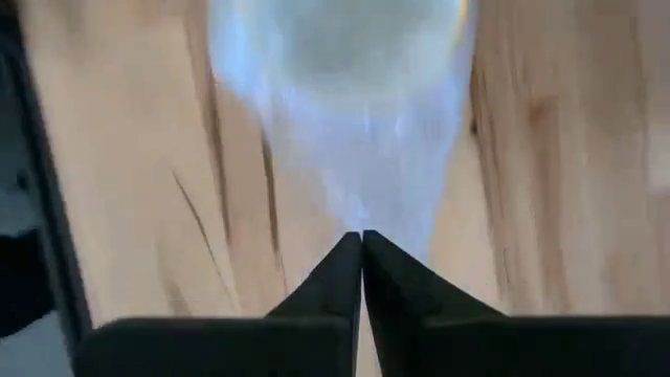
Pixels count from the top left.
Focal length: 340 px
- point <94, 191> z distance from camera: 21.3 cm
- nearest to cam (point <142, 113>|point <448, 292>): point <448, 292>
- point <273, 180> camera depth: 22.2 cm
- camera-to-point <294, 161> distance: 22.2 cm
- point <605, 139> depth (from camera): 23.6 cm
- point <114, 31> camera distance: 20.6 cm
